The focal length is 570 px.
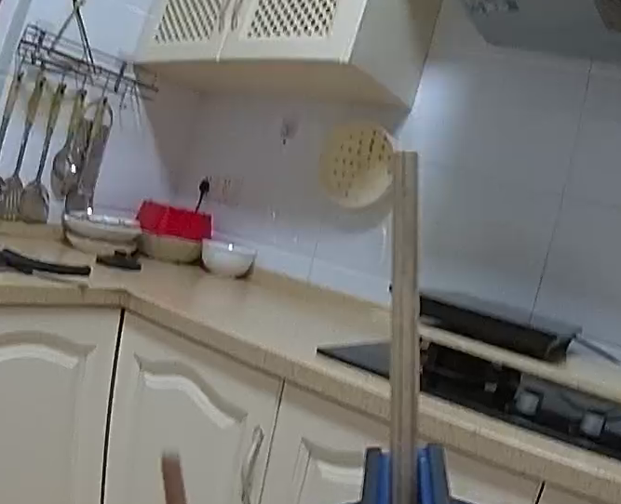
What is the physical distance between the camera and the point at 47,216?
4.834 feet

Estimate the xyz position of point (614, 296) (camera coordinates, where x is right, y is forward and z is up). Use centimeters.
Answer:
(64.6, 109.8, -8.4)

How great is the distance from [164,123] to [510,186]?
107.5 cm

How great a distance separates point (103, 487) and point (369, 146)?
103.0cm

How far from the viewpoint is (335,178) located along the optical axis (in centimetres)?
149.6

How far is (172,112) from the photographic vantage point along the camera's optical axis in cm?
176.4

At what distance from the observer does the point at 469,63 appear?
1.342 metres

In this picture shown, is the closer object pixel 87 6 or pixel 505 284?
pixel 505 284

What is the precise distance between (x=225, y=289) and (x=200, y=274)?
0.159 meters

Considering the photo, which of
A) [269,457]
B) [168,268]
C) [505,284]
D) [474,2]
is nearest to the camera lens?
[269,457]

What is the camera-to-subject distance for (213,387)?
92.9 cm

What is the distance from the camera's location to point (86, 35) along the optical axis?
1447 millimetres

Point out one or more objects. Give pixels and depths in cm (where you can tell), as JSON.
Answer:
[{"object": "black cooktop", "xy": [487, 378], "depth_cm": 84.5}, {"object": "thin wooden chopstick", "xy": [405, 313]}]

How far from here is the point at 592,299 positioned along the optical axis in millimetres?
1126

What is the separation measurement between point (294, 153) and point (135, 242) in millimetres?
504

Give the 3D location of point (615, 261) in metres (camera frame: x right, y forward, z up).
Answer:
(0.650, 1.106, -0.009)

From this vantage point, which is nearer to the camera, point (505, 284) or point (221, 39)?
point (505, 284)

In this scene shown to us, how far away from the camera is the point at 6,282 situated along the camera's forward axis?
0.870m
